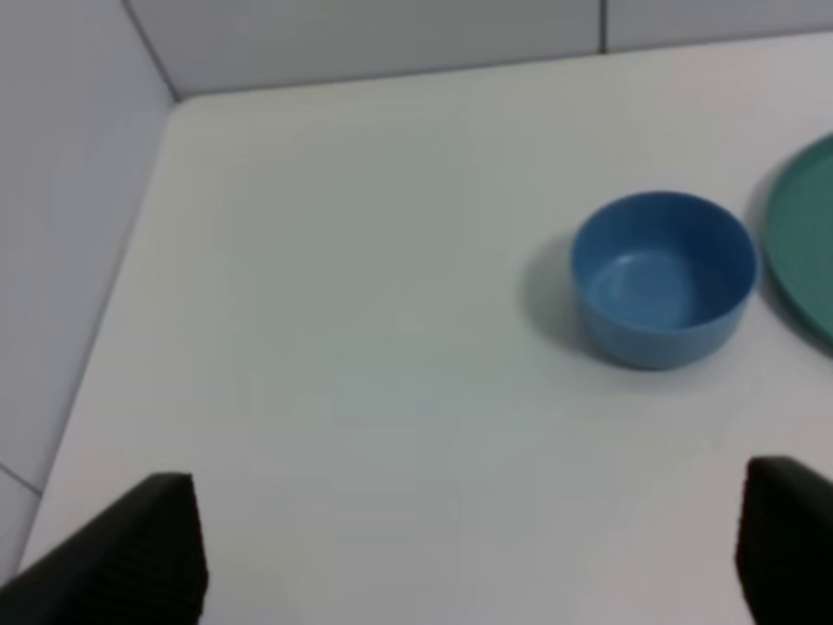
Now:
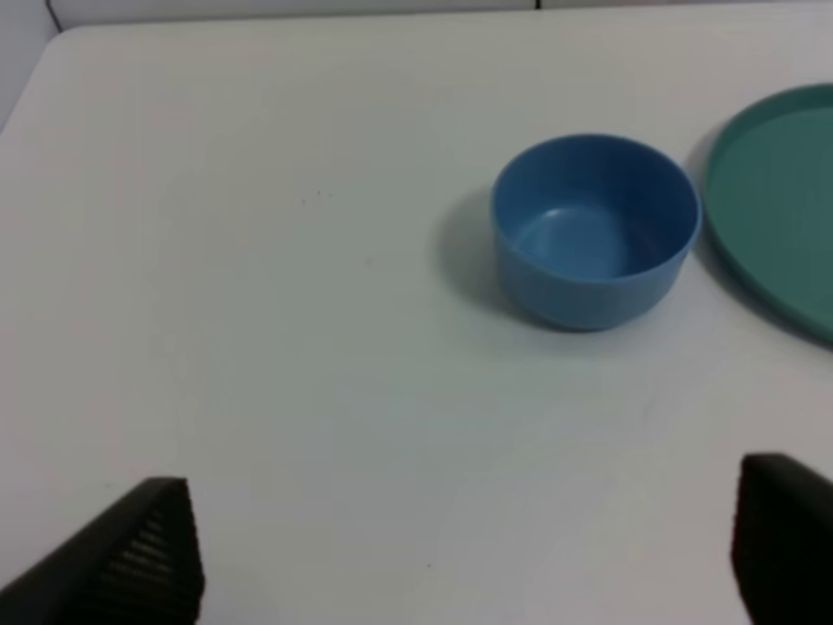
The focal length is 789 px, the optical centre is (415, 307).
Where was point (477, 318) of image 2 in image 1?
[559, 360]
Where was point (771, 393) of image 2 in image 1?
[827, 426]
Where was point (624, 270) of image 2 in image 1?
[691, 312]
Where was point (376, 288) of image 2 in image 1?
[470, 334]
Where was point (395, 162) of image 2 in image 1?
[480, 213]
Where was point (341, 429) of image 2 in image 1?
[447, 462]
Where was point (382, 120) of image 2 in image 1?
[467, 173]
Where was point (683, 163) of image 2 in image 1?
[744, 210]
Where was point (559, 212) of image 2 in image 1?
[632, 258]
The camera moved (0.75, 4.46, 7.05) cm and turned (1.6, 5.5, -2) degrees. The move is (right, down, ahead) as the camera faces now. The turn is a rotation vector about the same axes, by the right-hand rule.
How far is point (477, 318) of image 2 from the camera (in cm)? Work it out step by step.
In image 1: (559, 360)
Lens distortion: small
Corrected for the turn = (559, 360) rotated by (-1.6, -5.5, 2) degrees = (480, 385)
Parallax in y = 385 − 318 = 67 px
Pixels from centre = 385 − 307 = 78 px
Depth = (focal length × move down − pixels from centre × move ahead) / parallax = (789 × 4.46 − 78 × 7.05) / 67 = (3518.94 − 549.9) / 67 = 2969.04 / 67 = 44.3 cm
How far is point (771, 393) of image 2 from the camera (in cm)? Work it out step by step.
In image 1: (827, 426)
Lens distortion: small
Corrected for the turn = (827, 426) rotated by (-1.6, -5.5, 2) degrees = (732, 455)
Parallax in y = 455 − 393 = 62 px
Pixels from centre = 455 − 307 = 148 px
Depth = (focal length × move down − pixels from centre × move ahead) / parallax = (789 × 4.46 − 148 × 7.05) / 62 = (3518.94 − 1043.4) / 62 = 2475.54 / 62 = 39.9 cm
